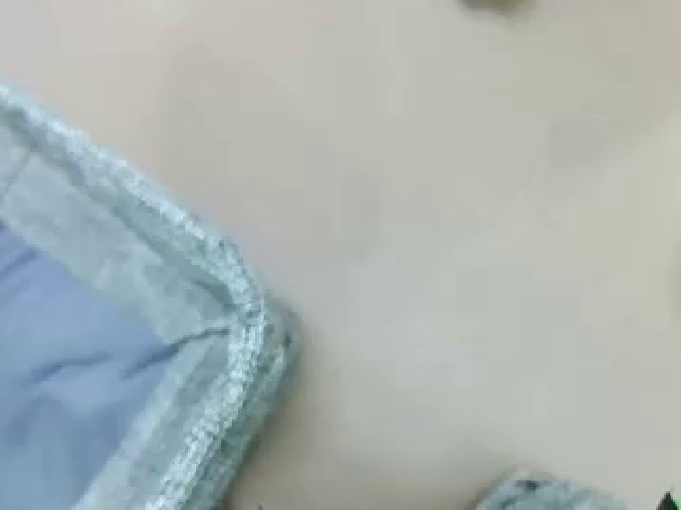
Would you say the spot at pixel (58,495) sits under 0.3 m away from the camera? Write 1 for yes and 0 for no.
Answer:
1
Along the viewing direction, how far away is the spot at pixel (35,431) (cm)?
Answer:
Roughly 23.9 cm from the viewpoint.
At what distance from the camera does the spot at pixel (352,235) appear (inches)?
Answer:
10.3 in.
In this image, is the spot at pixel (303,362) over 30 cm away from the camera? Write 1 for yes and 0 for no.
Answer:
0
